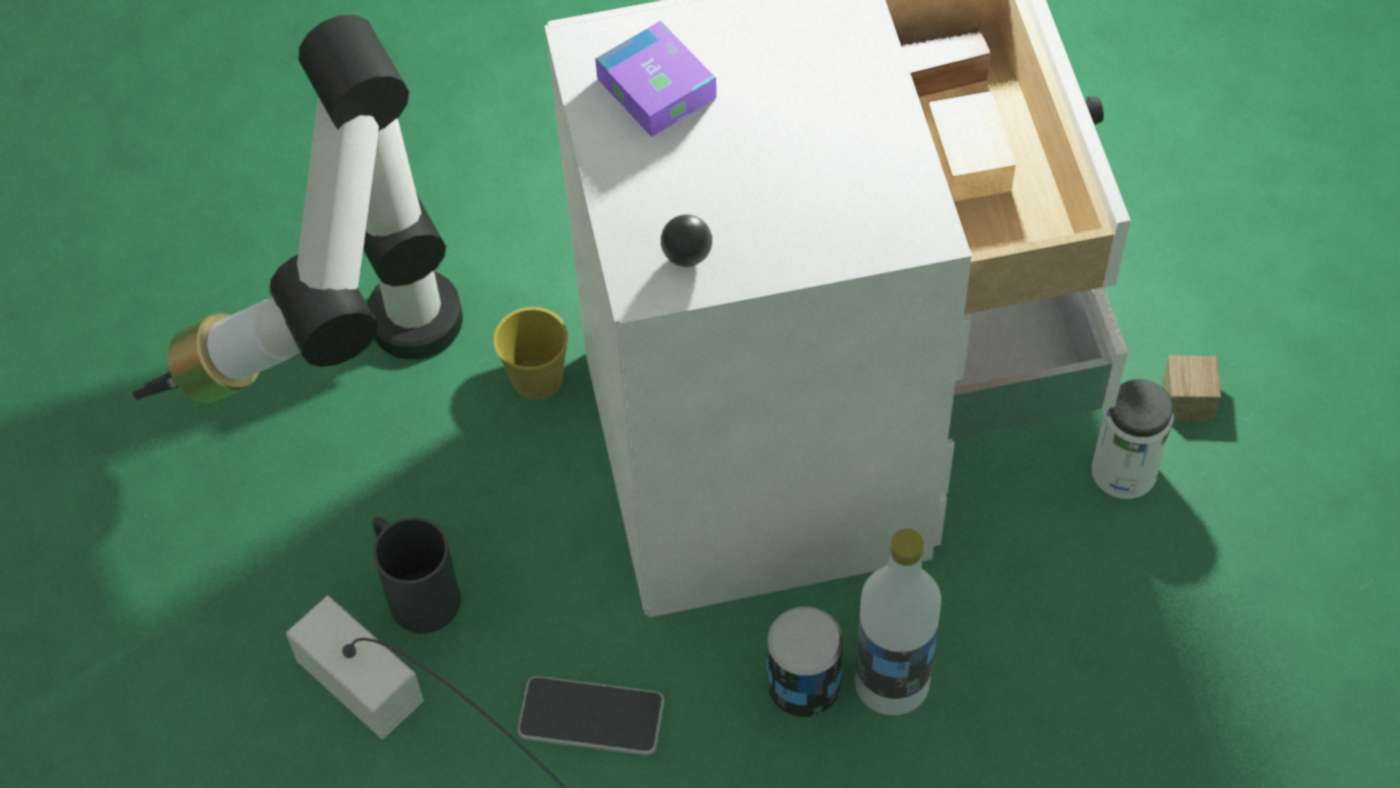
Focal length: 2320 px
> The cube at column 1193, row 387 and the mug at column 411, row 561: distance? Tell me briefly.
I get 85 centimetres.
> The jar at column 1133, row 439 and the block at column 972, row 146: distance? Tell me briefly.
I get 42 centimetres.
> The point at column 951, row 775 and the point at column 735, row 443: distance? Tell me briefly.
I get 43 centimetres.
